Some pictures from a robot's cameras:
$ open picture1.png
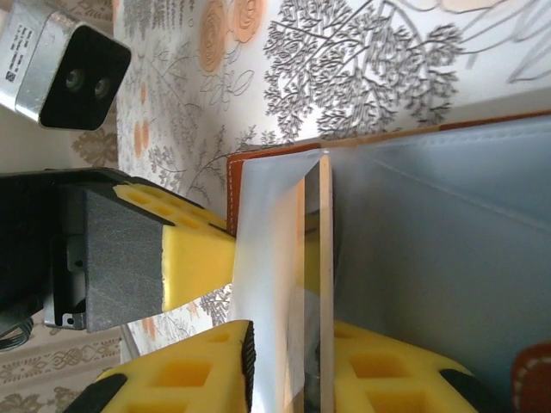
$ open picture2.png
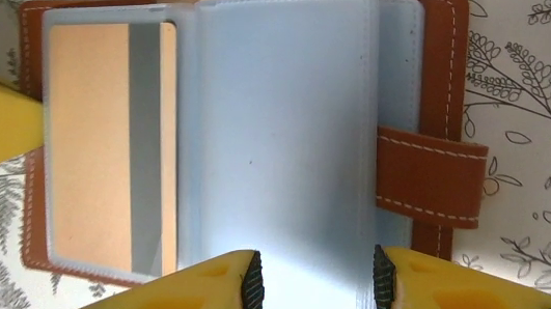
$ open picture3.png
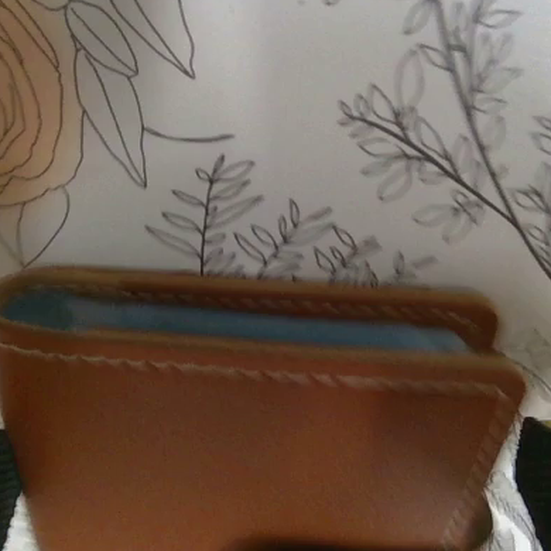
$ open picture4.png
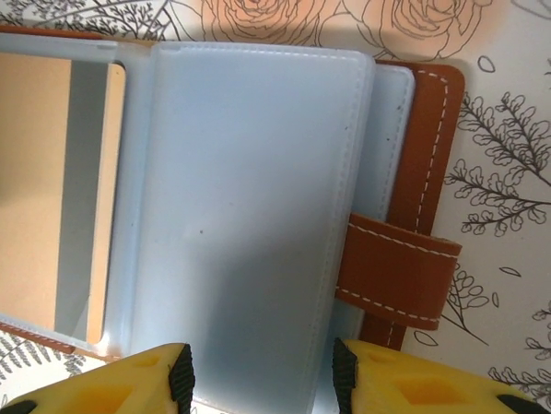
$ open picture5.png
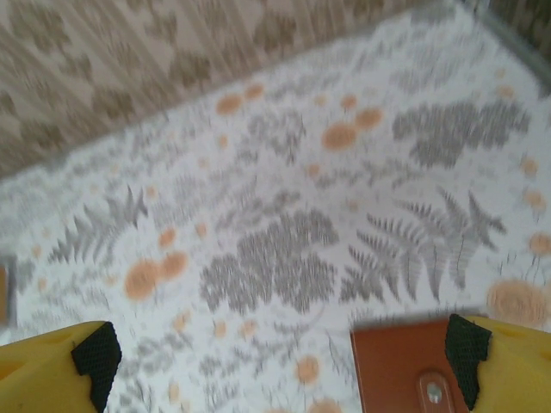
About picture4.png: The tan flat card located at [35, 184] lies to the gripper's left.
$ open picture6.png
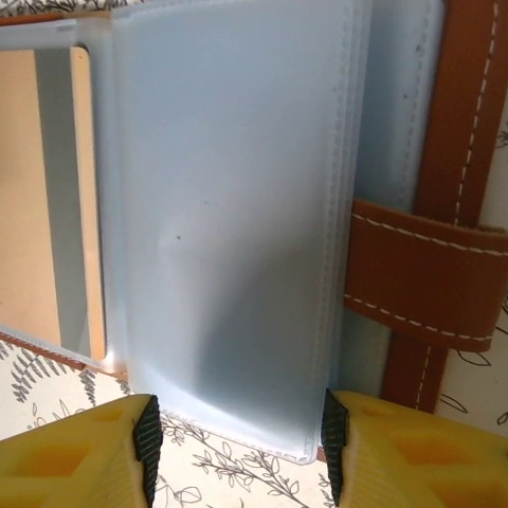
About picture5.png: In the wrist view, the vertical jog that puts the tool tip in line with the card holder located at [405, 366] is 5.7 inches down.
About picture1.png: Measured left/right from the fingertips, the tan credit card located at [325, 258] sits 0.4 inches right.
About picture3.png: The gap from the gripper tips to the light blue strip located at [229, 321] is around 1.0 inches.
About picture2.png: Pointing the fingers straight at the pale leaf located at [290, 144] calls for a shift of 0.3 inches left and 0.6 inches up.
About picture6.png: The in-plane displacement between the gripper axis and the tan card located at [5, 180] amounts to 2.7 inches left and 1.6 inches up.
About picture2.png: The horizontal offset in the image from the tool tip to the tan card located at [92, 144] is 3.1 inches left.
